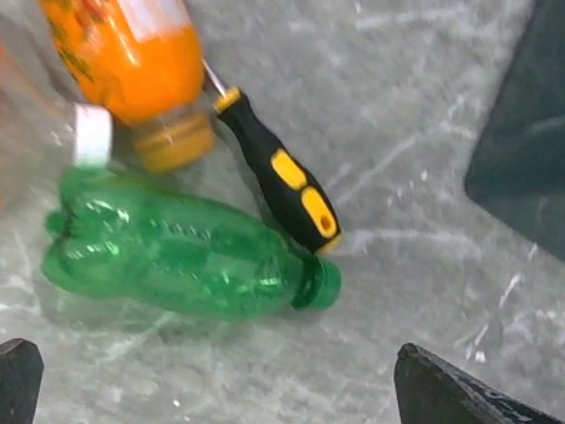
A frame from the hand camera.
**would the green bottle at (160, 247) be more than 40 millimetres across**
Yes.

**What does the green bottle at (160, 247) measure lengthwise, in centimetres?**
16.0 centimetres.

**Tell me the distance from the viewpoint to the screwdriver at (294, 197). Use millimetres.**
337 millimetres.

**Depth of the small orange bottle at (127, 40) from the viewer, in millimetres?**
276 millimetres.

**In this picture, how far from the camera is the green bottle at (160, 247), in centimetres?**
29.2 centimetres.

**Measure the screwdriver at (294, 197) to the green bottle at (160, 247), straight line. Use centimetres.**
8.6 centimetres.

